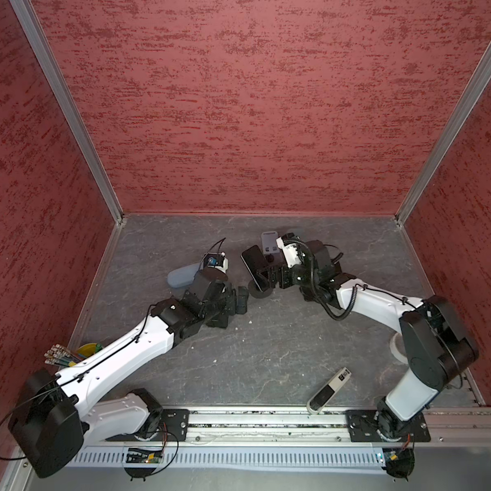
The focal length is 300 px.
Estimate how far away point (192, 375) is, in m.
0.838
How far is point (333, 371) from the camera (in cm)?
84.6
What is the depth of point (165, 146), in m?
1.014
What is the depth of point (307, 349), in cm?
88.8
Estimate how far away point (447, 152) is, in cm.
99.8
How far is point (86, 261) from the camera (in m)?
1.036
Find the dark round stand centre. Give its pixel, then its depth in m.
(253, 289), 0.978 m
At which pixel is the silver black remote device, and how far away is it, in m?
(317, 404), 0.741 m
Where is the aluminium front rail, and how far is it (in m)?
(133, 427), 0.613 m
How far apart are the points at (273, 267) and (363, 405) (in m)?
0.440
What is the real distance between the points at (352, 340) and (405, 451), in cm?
28.6
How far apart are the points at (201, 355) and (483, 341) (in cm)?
81.3
